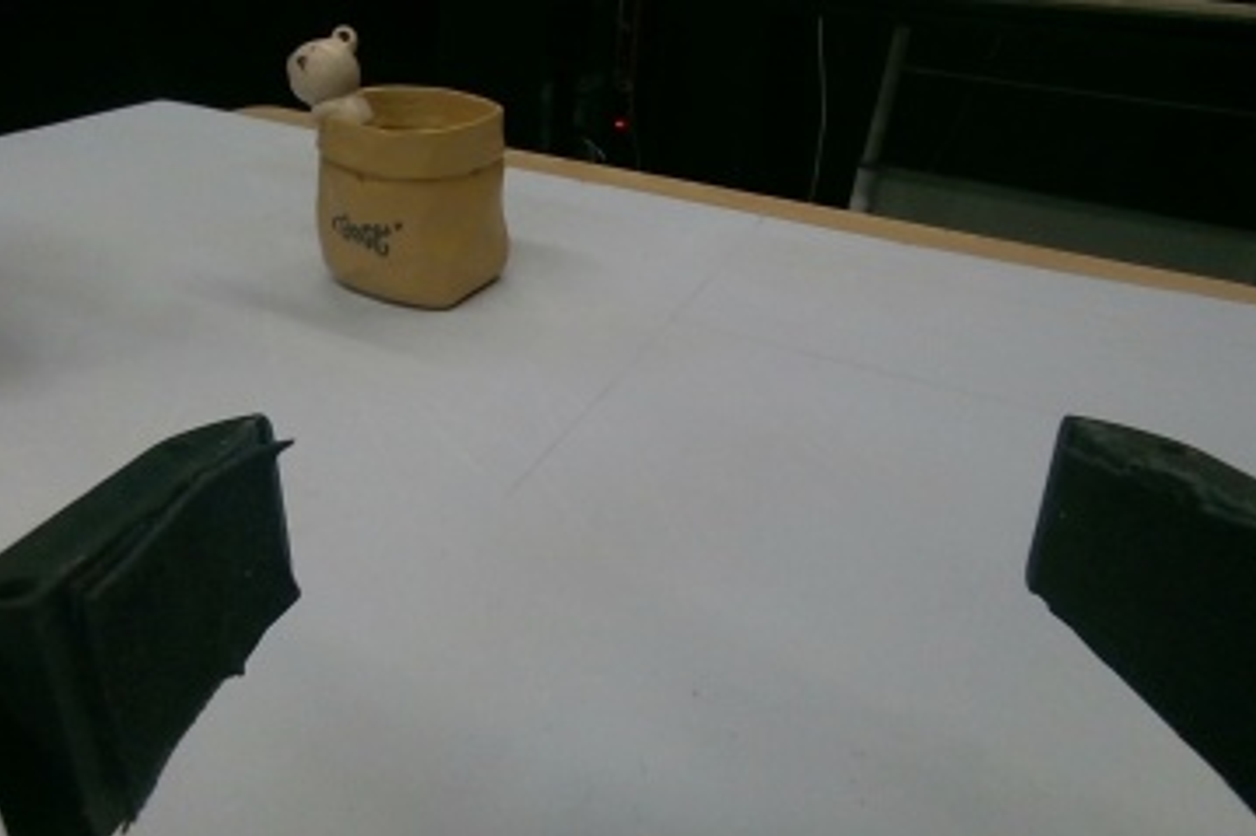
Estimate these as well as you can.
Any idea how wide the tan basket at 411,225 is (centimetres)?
8
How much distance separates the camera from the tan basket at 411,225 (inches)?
12
